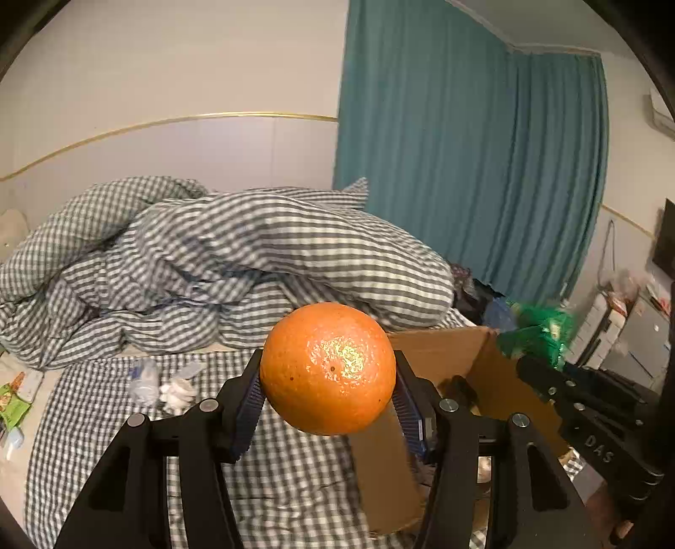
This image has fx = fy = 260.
| depth of the spot at (107, 241) | 0.459m. |
| estimated depth of the spot at (475, 94) | 1.290m. |
| camera proximity the spot at (440, 231) vs the spot at (277, 469) | The spot at (277, 469). |
| depth margin the spot at (390, 160) over the spot at (298, 277) | 0.932m. |
